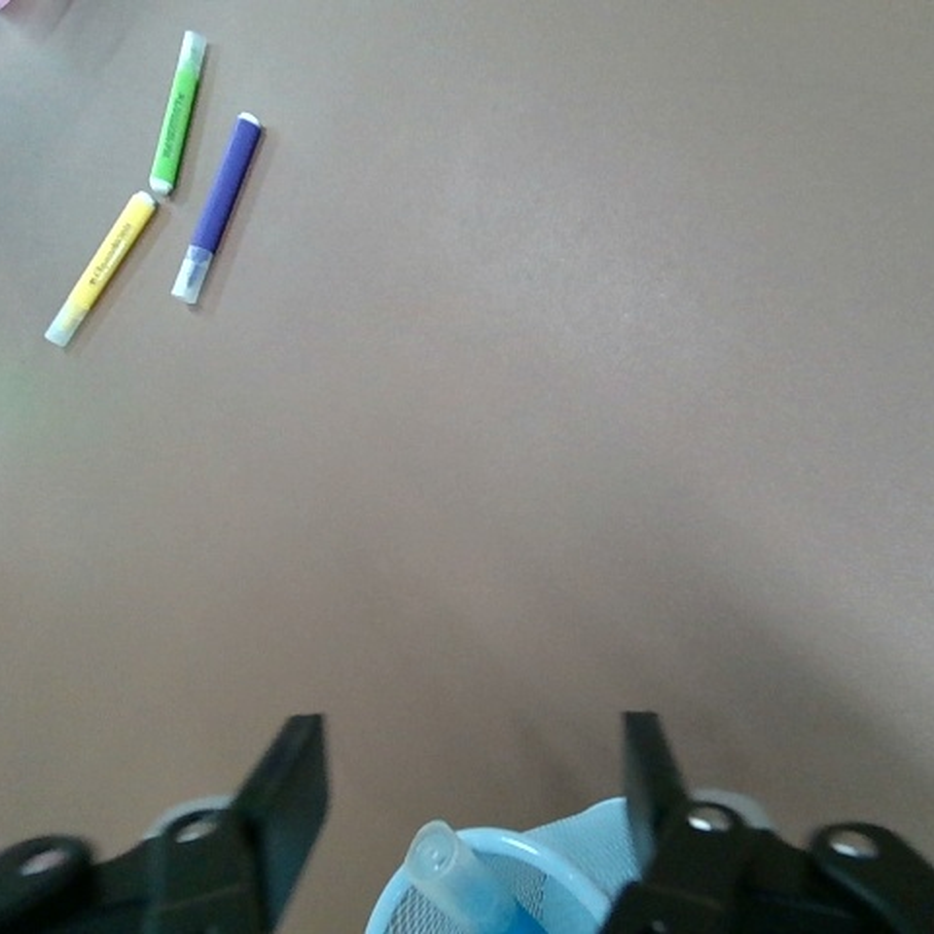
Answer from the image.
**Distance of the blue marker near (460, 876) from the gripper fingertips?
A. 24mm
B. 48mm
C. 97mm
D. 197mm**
B

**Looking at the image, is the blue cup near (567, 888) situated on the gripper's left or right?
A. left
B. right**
B

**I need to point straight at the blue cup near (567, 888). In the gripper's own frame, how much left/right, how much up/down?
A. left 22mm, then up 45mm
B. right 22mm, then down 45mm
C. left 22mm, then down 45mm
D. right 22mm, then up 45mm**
B

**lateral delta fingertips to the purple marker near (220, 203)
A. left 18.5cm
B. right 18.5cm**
A

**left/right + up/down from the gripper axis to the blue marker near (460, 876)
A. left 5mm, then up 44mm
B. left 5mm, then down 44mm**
B

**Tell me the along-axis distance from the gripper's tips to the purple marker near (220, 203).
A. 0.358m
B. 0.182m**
A

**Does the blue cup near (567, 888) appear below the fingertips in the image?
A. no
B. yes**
B

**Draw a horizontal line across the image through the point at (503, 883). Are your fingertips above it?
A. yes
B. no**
A

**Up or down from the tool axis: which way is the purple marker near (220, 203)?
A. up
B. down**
A

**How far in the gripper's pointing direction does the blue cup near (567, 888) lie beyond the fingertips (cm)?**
1.5cm

